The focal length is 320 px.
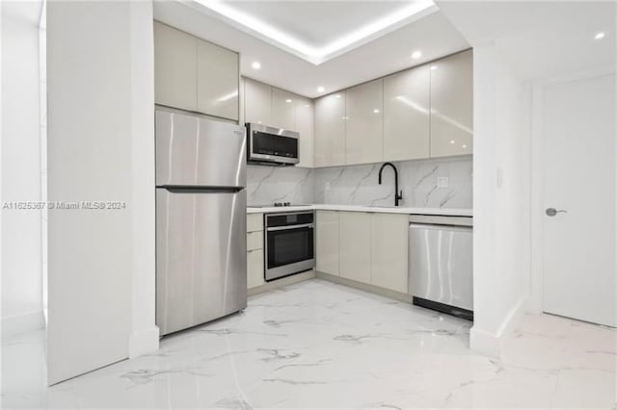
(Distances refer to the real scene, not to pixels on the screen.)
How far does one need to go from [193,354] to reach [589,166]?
3.21 metres

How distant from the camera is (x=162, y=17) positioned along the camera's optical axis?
7.43 feet

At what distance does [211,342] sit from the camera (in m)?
2.18

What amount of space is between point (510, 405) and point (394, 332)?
0.89 meters

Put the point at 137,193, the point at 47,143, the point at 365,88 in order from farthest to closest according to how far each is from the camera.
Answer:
the point at 365,88 → the point at 137,193 → the point at 47,143

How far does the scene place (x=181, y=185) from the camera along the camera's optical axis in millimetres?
2248

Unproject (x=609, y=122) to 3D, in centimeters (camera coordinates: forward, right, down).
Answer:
(241, 227, -62)

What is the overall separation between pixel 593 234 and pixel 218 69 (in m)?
3.27

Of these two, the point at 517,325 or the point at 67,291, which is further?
the point at 517,325

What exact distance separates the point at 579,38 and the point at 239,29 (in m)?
2.25

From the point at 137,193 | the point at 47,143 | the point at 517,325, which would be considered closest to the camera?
the point at 47,143

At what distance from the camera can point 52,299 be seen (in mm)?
1688

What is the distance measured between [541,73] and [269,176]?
2.79m

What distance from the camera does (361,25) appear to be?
265 cm

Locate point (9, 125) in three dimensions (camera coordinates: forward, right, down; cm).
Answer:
(229, -214, -57)

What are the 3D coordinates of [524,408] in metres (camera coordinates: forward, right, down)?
(1.49, 1.01, 0.95)

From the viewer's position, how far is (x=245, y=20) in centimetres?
260

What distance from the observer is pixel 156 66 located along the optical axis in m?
2.29

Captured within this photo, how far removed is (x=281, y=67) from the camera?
317 centimetres

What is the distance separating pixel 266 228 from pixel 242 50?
164 centimetres

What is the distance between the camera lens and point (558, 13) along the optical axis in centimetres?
164

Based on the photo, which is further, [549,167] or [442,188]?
[442,188]
